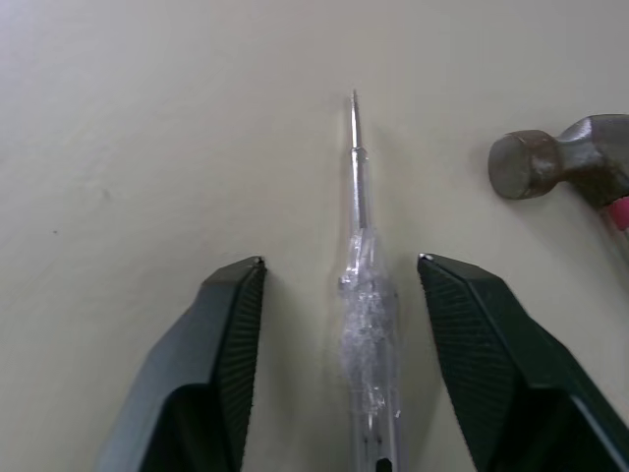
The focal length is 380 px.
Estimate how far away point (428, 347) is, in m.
0.096
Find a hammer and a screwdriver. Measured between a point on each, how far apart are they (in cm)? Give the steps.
Hammer: at (560, 167), depth ≈ 10.8 cm
Screwdriver: at (364, 329), depth ≈ 9.6 cm
Gap in the image plane ≈ 7.2 cm
Depth gap = 10.8 − 9.6 = 1.2 cm
Distance = √(gap in the image plane² + depth gap²) = √(7.2² + 1.2²) = 7.3 cm
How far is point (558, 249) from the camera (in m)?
0.114
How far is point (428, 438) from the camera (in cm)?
8.9
